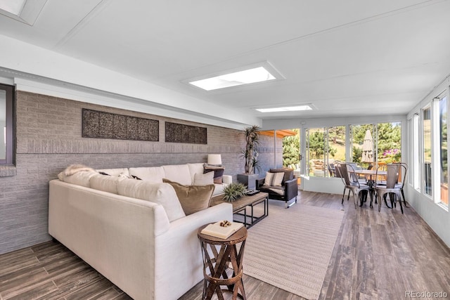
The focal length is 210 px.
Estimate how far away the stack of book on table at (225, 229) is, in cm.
184.6
